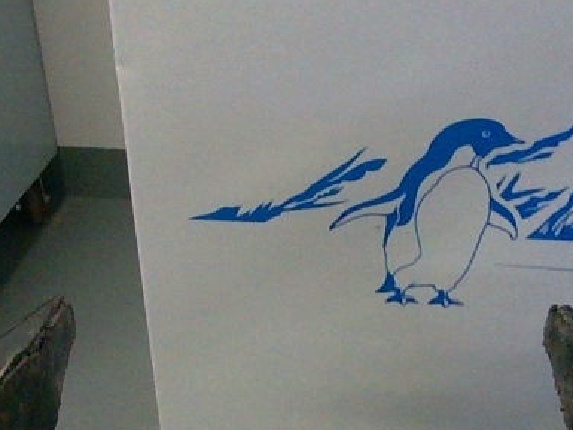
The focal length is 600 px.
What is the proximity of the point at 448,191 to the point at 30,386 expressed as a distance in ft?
0.967

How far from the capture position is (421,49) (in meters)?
0.305

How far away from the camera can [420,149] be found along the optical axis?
0.332 meters

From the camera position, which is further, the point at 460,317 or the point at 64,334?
the point at 460,317

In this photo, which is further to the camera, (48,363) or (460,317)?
(460,317)

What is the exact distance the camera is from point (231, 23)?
0.306 m

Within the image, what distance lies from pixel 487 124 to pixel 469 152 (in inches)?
0.71

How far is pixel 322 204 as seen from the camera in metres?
0.355

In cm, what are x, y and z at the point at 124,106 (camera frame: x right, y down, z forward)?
(-9.2, -6.2, 33.2)

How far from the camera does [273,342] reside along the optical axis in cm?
41.5

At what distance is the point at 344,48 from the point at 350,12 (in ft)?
0.060

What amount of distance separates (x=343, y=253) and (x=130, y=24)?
7.20 inches

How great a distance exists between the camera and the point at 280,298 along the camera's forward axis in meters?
0.394

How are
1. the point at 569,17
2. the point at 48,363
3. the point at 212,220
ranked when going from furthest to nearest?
the point at 212,220
the point at 569,17
the point at 48,363

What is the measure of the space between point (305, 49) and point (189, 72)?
0.064m

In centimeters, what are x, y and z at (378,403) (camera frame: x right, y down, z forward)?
(6.6, 13.6, 43.6)

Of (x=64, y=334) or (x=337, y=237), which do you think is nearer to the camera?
(x=64, y=334)

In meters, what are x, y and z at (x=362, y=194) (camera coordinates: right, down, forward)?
(0.044, -0.012, 0.349)

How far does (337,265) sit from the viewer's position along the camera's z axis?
37.7 centimetres

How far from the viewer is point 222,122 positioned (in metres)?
0.333

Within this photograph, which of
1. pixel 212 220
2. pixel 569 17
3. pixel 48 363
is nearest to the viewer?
pixel 48 363

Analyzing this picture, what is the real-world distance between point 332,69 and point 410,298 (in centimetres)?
15.8

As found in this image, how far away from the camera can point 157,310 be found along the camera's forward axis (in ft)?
1.336
